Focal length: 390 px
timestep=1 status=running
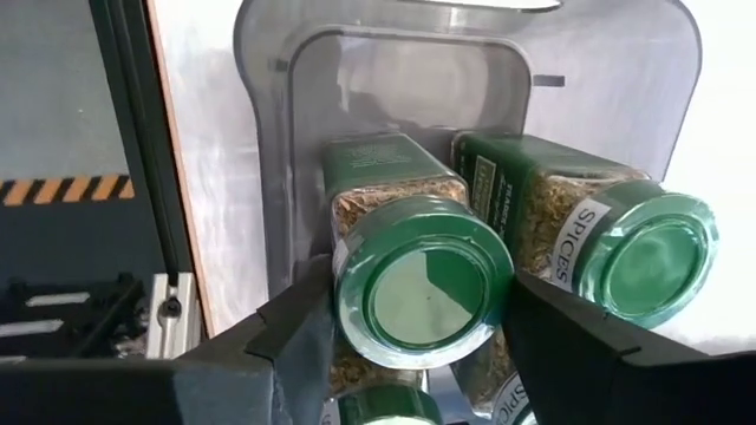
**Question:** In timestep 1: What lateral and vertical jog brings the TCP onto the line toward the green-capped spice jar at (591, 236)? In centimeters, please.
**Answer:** Roughly 4.6 cm right and 1.4 cm up.

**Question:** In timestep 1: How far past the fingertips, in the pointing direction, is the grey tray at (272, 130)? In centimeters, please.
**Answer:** 9.1 cm along the approach axis.

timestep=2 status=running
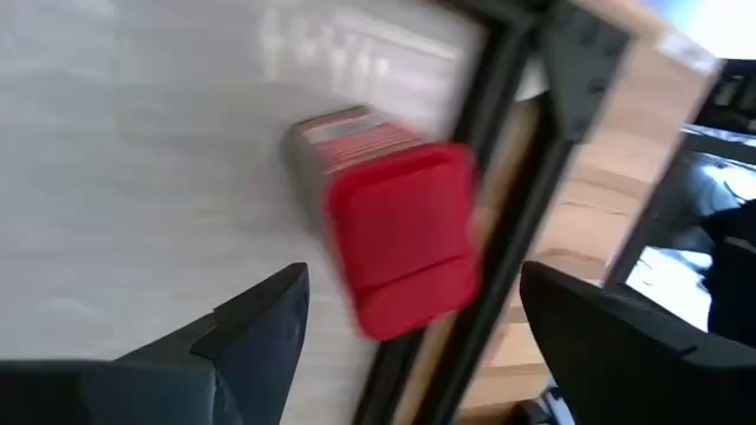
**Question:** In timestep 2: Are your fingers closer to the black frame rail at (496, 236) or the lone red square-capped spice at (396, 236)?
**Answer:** Closest is the lone red square-capped spice.

